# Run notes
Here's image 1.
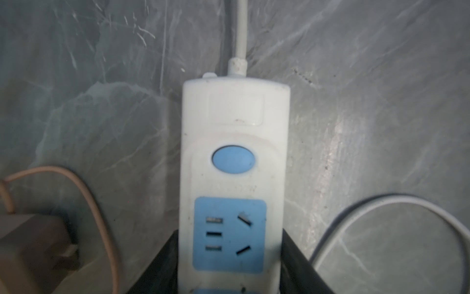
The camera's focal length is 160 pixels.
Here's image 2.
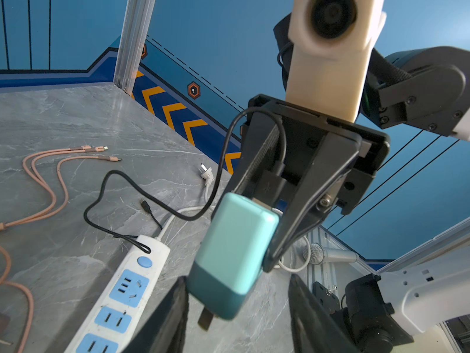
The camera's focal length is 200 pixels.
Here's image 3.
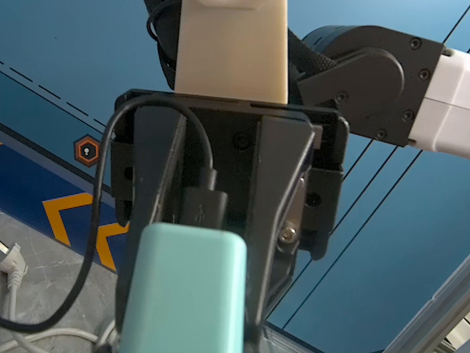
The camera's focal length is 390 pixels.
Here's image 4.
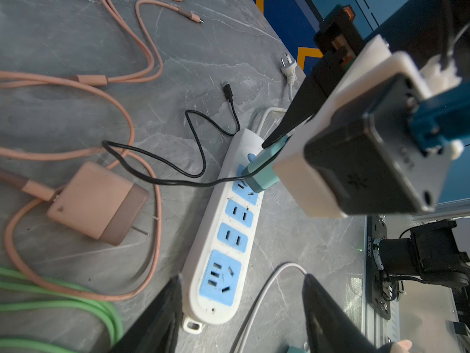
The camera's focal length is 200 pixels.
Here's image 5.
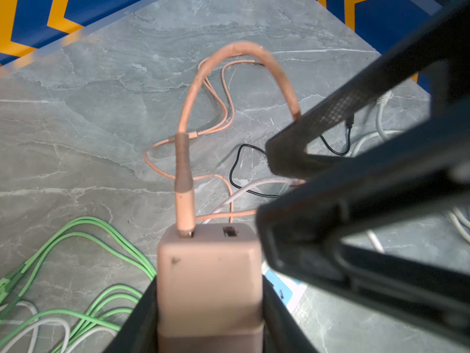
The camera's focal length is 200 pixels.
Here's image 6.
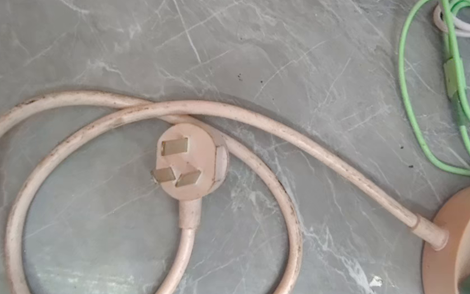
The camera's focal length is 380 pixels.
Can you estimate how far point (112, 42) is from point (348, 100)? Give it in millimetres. about 140 mm
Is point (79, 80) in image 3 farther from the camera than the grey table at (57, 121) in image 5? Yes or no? yes
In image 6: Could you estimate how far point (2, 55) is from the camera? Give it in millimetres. about 203 mm
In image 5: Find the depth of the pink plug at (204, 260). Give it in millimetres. about 71 mm
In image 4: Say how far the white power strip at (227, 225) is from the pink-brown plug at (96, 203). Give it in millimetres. about 104 mm
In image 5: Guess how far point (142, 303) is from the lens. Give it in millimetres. about 74 mm
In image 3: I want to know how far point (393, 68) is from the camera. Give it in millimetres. about 225 mm
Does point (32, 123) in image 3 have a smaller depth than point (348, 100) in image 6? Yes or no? no
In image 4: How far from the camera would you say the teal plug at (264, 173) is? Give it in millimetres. about 176 mm
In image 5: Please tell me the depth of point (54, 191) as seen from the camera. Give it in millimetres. about 215 mm
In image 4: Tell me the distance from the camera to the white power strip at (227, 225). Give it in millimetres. about 191 mm
